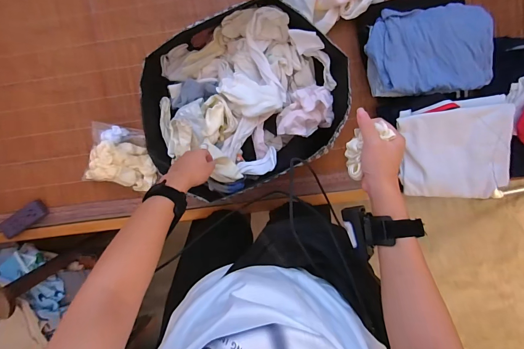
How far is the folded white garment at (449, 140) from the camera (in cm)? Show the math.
Edges: (397, 130), (514, 130)
Real span ≈ 25.6 cm
Apparent span = 514 - 397 = 117 px
Focal length ≈ 310 px
Distance from the camera = focal length * real span / apparent span = 310 * 25.6 / 117 = 67.8 cm
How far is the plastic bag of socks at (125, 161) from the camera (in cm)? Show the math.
Edges: (88, 160), (158, 172)
Real span ≈ 18.5 cm
Apparent span = sqrt((158 - 88)^2 + (172 - 160)^2) = 71 px
Distance from the camera = focal length * real span / apparent span = 310 * 18.5 / 71 = 80.8 cm
